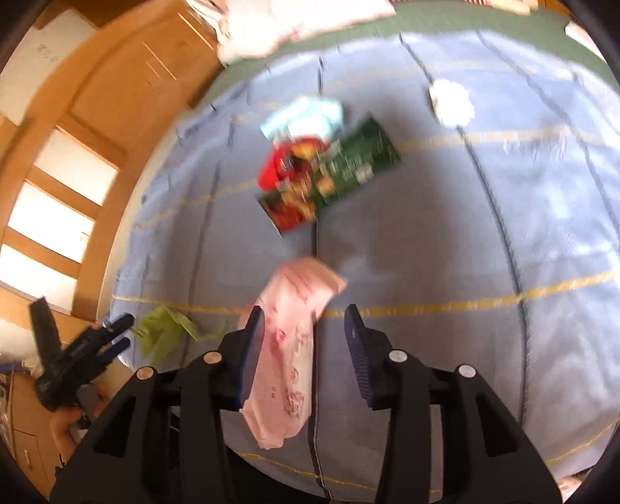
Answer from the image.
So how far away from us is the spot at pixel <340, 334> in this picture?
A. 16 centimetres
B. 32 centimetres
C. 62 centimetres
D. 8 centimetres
A.
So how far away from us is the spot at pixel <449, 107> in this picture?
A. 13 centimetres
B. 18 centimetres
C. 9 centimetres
B.
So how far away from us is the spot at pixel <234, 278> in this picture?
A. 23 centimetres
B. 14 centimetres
A.
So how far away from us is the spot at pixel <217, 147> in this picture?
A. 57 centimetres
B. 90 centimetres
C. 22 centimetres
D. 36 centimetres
D.
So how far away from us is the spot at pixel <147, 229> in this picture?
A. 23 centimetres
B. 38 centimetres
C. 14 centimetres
B.
